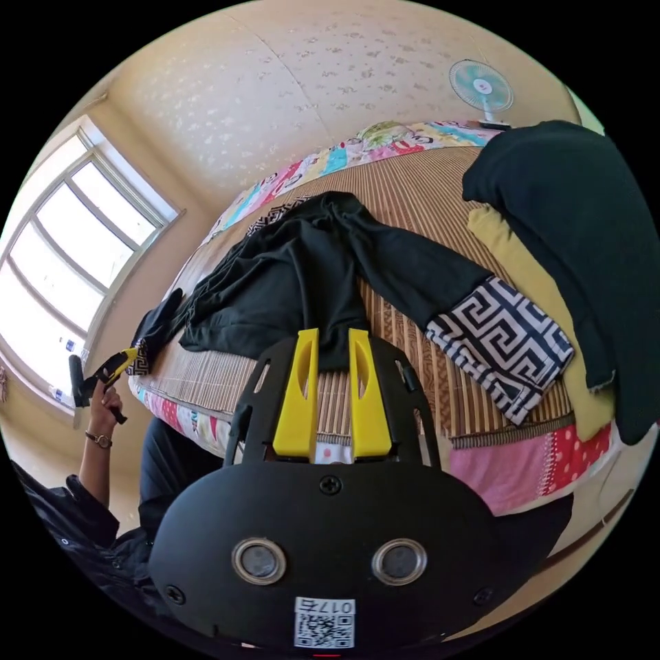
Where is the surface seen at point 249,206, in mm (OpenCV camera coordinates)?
(-504, -797, 963)

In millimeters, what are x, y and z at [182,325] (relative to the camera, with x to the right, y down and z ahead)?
(-502, -38, 536)

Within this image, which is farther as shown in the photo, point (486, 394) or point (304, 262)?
point (304, 262)

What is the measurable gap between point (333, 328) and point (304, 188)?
76.0 centimetres

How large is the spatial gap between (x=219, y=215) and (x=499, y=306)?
2.318 metres

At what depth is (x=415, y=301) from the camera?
21.2cm

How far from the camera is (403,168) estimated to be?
447 millimetres

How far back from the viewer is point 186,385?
352mm

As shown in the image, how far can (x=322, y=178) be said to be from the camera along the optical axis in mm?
657

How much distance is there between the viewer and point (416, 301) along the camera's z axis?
21.1cm

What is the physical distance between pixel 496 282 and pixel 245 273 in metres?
0.480

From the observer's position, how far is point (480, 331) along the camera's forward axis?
0.166m

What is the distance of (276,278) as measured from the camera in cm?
36.6

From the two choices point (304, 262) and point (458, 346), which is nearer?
point (458, 346)

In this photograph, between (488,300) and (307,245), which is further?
(307,245)

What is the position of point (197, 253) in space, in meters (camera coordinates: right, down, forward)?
(-0.852, -0.531, 0.988)

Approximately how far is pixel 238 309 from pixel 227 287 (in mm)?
116

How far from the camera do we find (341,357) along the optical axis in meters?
0.229

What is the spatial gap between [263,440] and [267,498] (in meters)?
0.023

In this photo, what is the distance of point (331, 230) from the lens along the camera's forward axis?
356 millimetres

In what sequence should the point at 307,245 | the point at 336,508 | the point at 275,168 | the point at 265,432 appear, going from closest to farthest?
the point at 336,508 < the point at 265,432 < the point at 307,245 < the point at 275,168

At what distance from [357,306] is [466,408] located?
0.577 feet

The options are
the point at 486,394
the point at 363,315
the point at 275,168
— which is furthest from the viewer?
the point at 275,168
